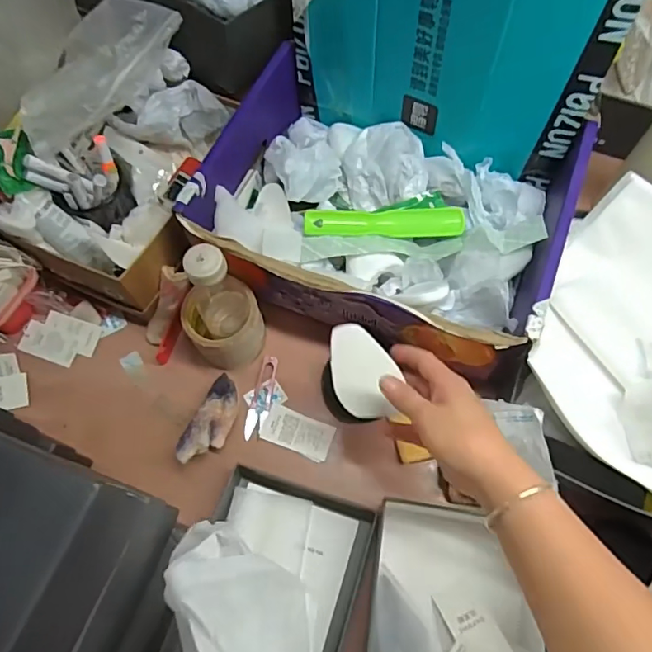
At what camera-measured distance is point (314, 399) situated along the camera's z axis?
2.035ft

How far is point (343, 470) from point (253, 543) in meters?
0.124

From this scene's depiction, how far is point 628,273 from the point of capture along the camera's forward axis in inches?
23.22

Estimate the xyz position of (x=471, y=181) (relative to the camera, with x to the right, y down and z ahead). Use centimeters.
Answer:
(17.6, -17.4, 62.2)

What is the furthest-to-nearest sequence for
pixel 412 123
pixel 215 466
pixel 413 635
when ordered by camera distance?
pixel 412 123
pixel 215 466
pixel 413 635

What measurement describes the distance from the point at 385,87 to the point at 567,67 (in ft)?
0.701

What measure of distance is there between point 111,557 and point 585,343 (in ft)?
1.616

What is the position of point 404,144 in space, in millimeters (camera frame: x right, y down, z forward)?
(102, -235, 665)

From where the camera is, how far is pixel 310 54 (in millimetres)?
657

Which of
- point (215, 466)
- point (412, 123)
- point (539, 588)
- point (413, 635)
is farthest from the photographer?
point (412, 123)

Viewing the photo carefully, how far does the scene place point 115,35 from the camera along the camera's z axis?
24.30 inches

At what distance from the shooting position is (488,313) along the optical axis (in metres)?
0.551

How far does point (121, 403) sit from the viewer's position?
64.5 centimetres

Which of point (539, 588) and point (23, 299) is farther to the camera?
point (23, 299)

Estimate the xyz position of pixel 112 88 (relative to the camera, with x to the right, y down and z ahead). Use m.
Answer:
(-0.249, -0.277, 0.602)

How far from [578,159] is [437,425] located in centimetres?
36.9

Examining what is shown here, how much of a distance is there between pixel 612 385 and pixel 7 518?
540 mm

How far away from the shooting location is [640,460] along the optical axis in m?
0.515

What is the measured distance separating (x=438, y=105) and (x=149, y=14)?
358 millimetres

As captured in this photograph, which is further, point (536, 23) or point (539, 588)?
point (536, 23)

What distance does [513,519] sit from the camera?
1.144ft

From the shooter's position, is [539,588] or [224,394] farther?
[224,394]

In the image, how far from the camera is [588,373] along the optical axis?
548mm
